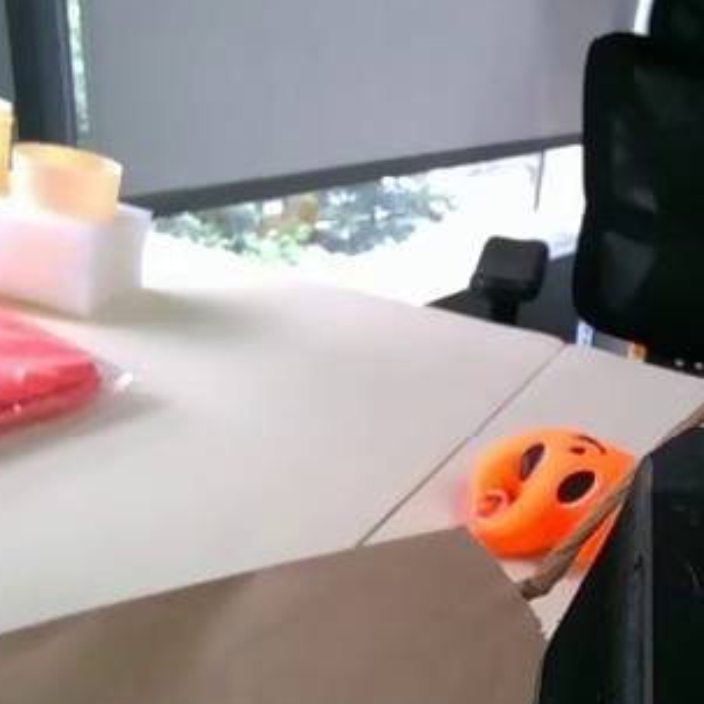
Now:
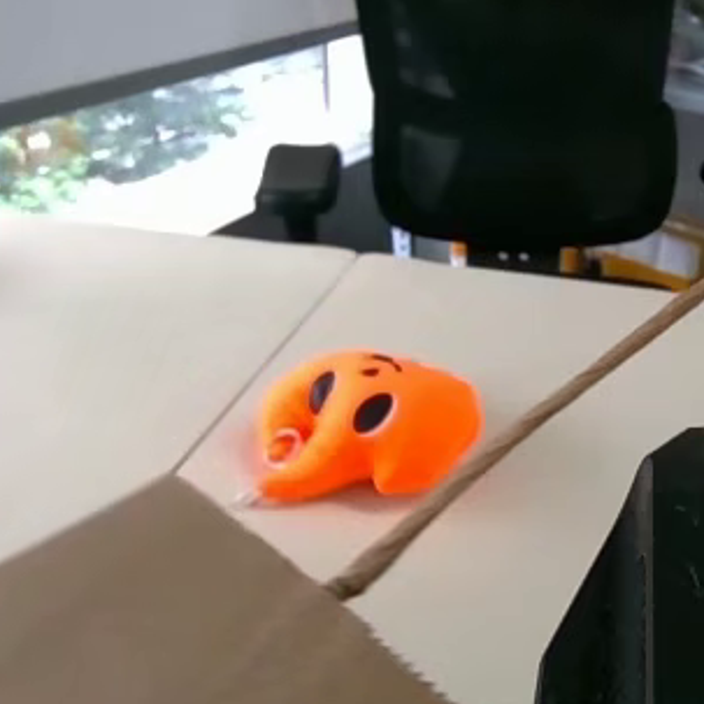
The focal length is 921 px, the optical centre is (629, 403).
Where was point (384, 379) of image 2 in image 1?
[589, 459]
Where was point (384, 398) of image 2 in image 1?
[587, 475]
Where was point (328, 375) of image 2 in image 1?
[539, 447]
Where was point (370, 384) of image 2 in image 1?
[576, 461]
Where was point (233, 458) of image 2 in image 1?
[444, 508]
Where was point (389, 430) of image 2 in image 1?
[588, 505]
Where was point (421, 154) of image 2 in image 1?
[619, 258]
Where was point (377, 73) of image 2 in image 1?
[592, 182]
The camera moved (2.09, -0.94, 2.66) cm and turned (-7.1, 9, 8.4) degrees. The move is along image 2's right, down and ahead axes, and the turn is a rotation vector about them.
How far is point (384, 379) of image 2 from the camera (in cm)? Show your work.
Match in image 1: (589, 459)
Lens distortion: small
With the camera's turn undone = (589, 459) rotated by (7.1, -9, -8.4) degrees = (443, 361)
Parallax in x = 443 - 384 = 59 px
Pixels from centre = 443 - 629 = -186 px
Depth = (focal length * move right - pixels from centre * move ahead) / parallax = (921 * 2.09 - (-186) * 2.66) / 59 = (1924.89 - (-494.76)) / 59 = 2419.65 / 59 = 41.0 cm
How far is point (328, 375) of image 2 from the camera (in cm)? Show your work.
Match in image 1: (539, 447)
Lens distortion: small
With the camera's turn undone = (539, 447) rotated by (7.1, -9, -8.4) degrees = (389, 356)
Parallax in x = 389 - 328 = 61 px
Pixels from centre = 389 - 629 = -240 px
Depth = (focal length * move right - pixels from centre * move ahead) / parallax = (921 * 2.09 - (-240) * 2.66) / 61 = (1924.89 - (-638.4)) / 61 = 2563.29 / 61 = 42.0 cm
